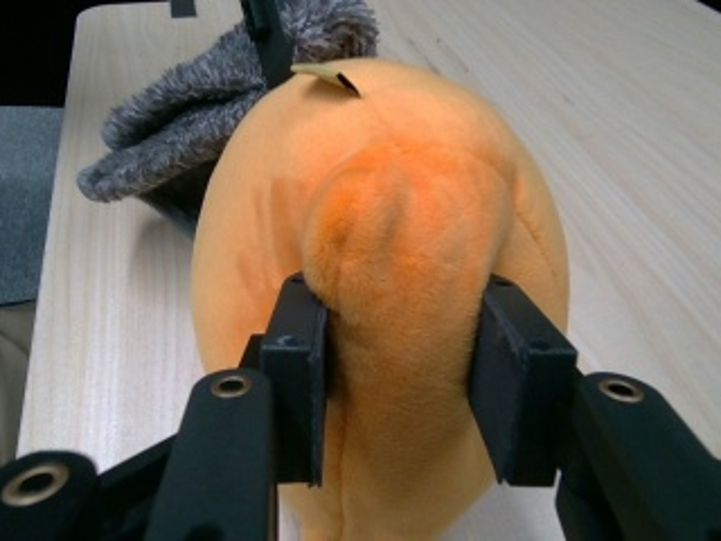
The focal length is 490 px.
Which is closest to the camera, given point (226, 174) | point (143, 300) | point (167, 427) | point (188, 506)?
point (188, 506)

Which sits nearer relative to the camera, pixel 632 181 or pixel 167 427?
pixel 167 427

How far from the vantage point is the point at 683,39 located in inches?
17.78

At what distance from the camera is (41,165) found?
4.127ft

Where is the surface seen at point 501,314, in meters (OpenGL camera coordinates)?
(0.023, -0.007, -0.081)

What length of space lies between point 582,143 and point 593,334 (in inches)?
6.23

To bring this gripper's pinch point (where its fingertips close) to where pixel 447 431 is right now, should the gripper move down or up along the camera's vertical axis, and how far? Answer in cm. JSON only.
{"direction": "down", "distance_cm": 2.4}

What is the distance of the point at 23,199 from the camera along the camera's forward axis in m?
1.17

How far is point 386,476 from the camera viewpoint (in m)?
0.09

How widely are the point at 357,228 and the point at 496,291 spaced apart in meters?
0.03

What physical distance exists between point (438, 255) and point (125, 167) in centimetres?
16.0

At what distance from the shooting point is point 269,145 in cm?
9.8

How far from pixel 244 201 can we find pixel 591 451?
77mm

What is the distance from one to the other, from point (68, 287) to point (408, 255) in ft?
0.65

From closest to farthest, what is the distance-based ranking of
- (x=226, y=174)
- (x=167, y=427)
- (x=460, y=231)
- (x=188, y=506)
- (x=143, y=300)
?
1. (x=188, y=506)
2. (x=460, y=231)
3. (x=226, y=174)
4. (x=167, y=427)
5. (x=143, y=300)

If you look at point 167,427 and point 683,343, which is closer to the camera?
point 167,427

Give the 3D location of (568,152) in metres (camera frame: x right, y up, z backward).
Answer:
(0.134, 0.076, -0.319)

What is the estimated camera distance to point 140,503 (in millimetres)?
61

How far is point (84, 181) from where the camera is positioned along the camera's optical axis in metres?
0.20

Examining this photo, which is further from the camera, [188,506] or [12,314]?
[12,314]

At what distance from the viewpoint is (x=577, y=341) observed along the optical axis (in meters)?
0.22

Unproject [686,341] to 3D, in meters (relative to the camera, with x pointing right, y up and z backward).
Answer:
(0.147, -0.032, -0.225)

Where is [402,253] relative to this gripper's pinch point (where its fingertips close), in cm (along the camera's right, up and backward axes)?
(0.1, 0.9, 3.1)

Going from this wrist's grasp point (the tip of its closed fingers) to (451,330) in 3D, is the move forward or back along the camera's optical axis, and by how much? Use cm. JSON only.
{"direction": "back", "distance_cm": 2.7}

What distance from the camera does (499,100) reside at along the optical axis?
35.6cm

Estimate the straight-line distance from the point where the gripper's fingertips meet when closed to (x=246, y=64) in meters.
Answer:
0.11

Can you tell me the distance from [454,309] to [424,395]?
17mm
